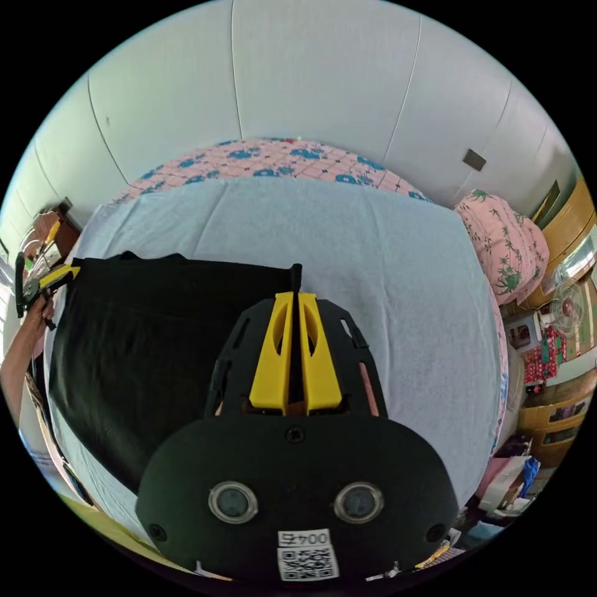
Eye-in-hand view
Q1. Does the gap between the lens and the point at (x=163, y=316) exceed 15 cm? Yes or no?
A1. yes

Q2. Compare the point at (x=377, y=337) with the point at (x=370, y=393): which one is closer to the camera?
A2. point at (x=370, y=393)

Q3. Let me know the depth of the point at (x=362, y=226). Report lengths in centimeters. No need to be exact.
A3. 31

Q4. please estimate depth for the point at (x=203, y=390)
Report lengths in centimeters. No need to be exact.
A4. 17

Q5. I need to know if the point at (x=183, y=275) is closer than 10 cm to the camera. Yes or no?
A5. no

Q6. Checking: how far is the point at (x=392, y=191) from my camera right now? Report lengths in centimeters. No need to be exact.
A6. 38

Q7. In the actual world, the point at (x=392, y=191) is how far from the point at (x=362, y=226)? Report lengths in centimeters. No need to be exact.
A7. 21

